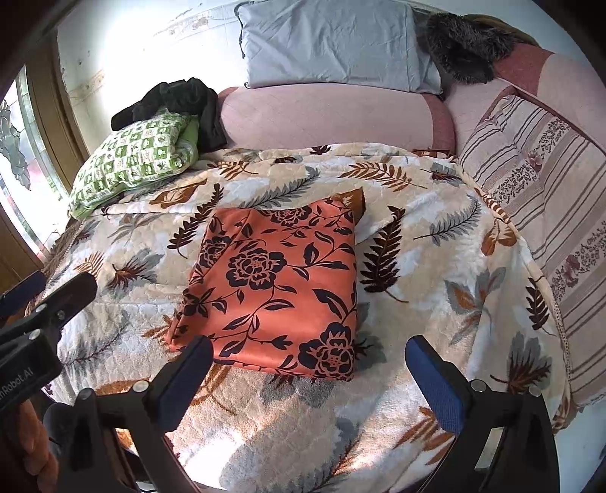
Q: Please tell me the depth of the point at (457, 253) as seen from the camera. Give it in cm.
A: 35.3 cm.
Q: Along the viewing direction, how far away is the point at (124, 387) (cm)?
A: 22.5 cm.
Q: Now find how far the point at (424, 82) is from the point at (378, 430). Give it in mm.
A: 888 mm.
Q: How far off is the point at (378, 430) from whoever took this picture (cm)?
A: 20.5 cm.
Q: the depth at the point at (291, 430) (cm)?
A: 21.1 cm.
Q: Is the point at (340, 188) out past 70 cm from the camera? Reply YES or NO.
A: NO.
